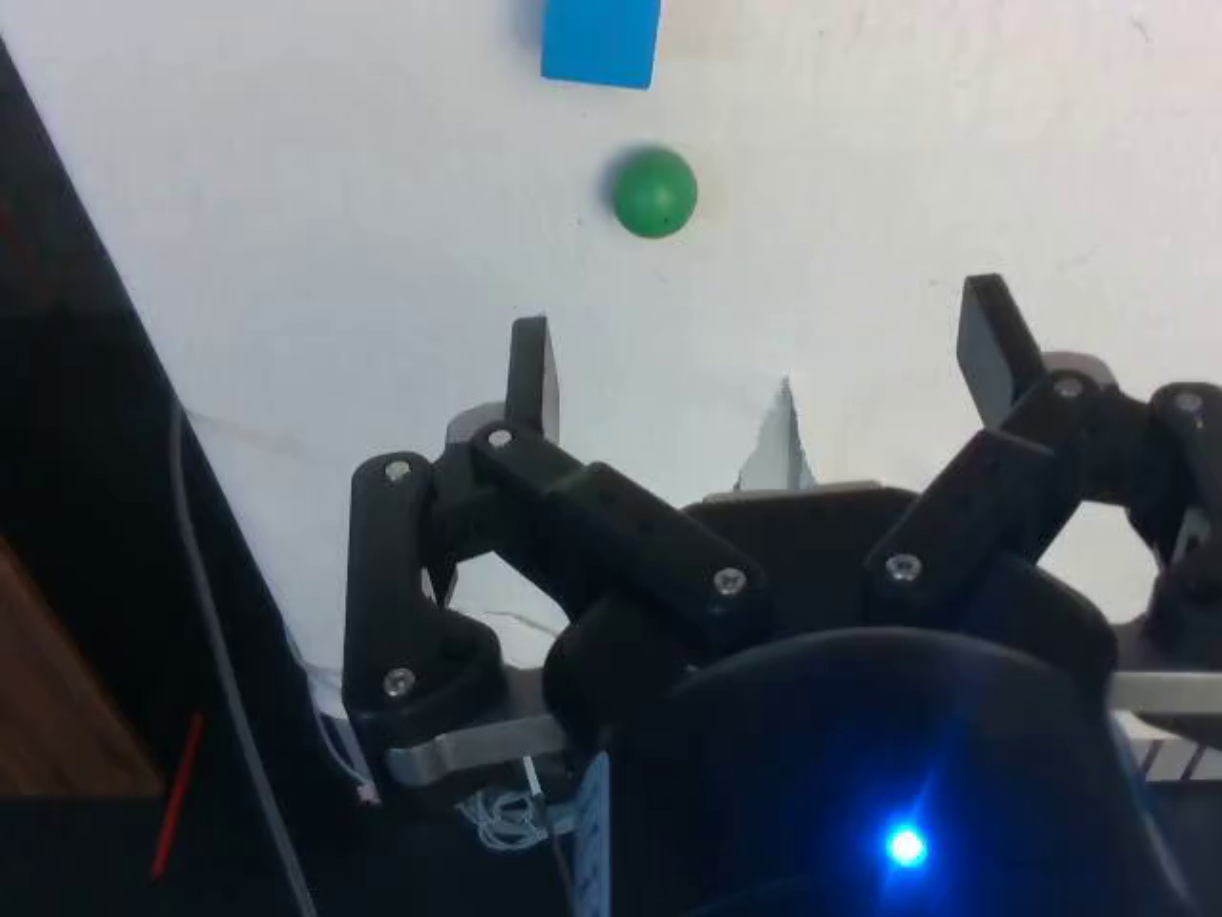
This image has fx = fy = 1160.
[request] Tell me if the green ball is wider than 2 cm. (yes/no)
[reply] Yes.
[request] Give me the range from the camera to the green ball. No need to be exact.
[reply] The green ball lies at roughly 57 cm from the camera.
